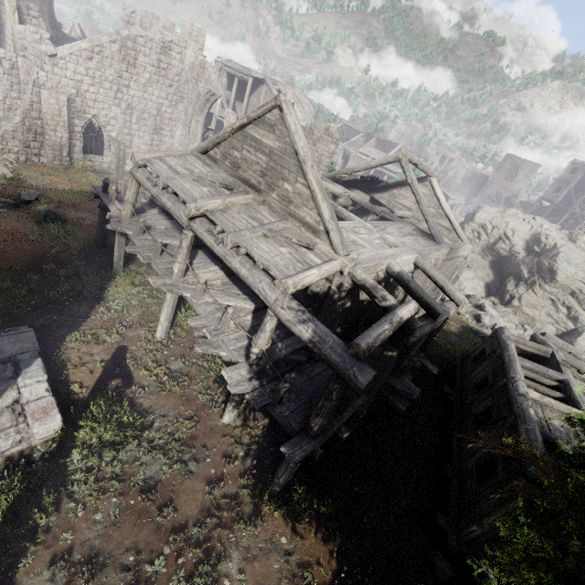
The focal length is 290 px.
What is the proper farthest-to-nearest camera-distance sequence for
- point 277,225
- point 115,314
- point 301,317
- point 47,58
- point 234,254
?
point 47,58, point 115,314, point 277,225, point 234,254, point 301,317

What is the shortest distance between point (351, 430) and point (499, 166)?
66.3 m

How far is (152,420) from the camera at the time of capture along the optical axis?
8.68 metres

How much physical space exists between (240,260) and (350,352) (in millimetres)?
3867

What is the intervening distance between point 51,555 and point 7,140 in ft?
80.1

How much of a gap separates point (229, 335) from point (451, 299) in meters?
8.15

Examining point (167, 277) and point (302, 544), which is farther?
point (167, 277)

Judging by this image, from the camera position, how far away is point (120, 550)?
20.5ft

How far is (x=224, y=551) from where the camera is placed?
6.74 m

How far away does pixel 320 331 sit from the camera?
21.7 feet

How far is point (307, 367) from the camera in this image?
8.99 meters

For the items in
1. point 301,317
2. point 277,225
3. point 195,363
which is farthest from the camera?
point 195,363

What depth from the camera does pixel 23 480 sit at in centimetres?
673

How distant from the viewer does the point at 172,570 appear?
623 centimetres

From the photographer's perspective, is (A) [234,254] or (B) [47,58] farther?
(B) [47,58]

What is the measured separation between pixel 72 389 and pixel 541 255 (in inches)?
1174

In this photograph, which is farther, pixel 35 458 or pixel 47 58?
pixel 47 58

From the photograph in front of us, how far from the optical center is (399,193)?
68.1 ft

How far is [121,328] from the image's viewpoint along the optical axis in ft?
36.7

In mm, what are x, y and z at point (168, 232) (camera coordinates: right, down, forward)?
(-5303, -2563, 12523)

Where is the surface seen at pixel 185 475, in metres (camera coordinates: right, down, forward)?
(-2.86, 4.88, 7.78)

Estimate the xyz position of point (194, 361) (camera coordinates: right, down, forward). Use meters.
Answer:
(-3.66, 2.57, 10.89)

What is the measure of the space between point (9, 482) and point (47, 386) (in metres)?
2.29
